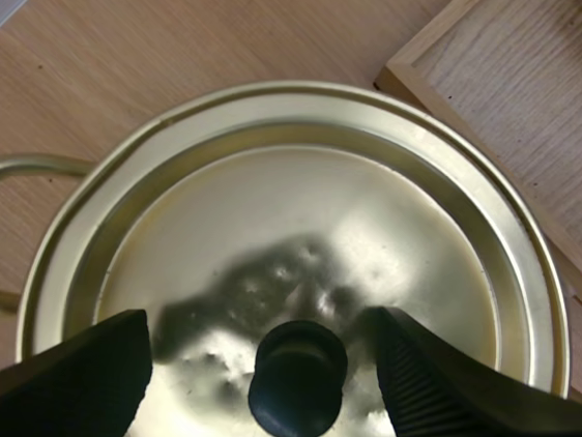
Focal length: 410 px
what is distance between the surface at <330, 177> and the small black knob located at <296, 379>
Approximately 6.2 centimeters
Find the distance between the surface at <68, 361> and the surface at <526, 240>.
Approximately 12.8 centimeters
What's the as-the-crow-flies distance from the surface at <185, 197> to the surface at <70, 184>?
Approximately 10.5 centimeters
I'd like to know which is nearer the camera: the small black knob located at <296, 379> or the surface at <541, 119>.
The small black knob located at <296, 379>
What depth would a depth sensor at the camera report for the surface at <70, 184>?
Approximately 20.3 centimeters
